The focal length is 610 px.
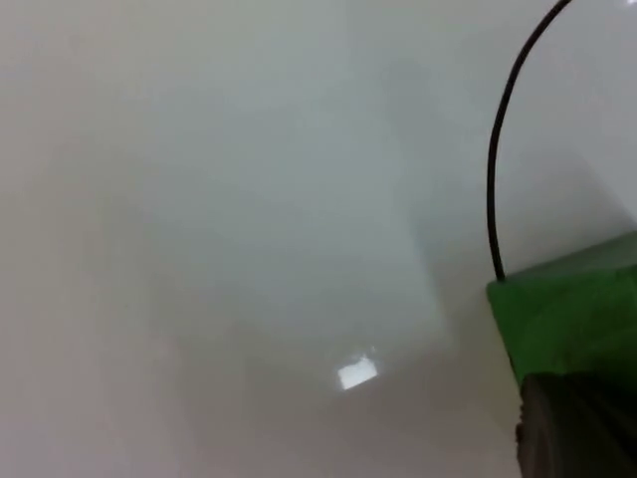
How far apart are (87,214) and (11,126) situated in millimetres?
25

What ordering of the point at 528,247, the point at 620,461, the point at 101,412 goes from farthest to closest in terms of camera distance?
the point at 528,247 > the point at 101,412 > the point at 620,461

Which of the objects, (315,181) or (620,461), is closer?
(620,461)

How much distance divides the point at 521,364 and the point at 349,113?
2.90 inches

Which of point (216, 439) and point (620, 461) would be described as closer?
point (620, 461)

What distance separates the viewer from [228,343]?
139 mm

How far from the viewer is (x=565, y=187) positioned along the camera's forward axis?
163 millimetres

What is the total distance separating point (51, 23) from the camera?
142mm

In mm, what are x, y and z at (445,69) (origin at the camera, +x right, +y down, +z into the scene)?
(32, -48, 161)

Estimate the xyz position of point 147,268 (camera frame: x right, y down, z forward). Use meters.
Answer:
(-0.039, 0.004, 0.138)

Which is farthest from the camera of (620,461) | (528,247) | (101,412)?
(528,247)

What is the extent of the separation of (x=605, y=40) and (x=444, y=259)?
81 mm

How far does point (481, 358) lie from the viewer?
0.15m

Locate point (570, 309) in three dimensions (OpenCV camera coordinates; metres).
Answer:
(0.052, 0.012, 0.128)

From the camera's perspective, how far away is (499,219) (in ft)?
0.52

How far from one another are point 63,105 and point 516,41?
4.61 inches

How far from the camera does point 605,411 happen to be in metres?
0.10

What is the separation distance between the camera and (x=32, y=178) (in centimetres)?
13.6

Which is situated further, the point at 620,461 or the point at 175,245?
the point at 175,245

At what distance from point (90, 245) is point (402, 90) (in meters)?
0.09

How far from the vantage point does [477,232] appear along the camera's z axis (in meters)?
0.16

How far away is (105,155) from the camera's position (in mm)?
140
